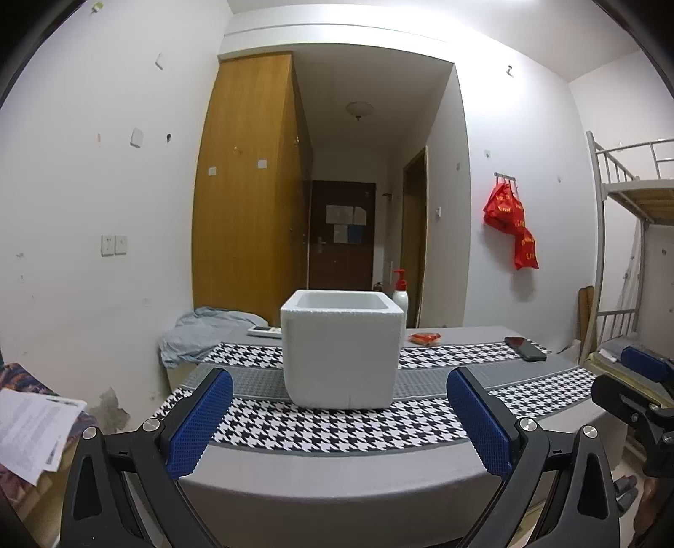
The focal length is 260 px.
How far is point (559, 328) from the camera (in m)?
1.65
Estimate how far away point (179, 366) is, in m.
1.15
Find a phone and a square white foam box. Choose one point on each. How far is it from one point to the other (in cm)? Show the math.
Phone: at (520, 345), depth ≈ 60.1 cm
Square white foam box: at (340, 337), depth ≈ 36.1 cm
Offset across the image ≈ 52.7 cm
Depth offset = 60.1 - 36.1 = 24.0 cm
Distance = sqrt(offset across the image^2 + depth offset^2) = sqrt(52.7^2 + 24.0^2) = 57.9 cm
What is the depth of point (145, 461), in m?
0.05
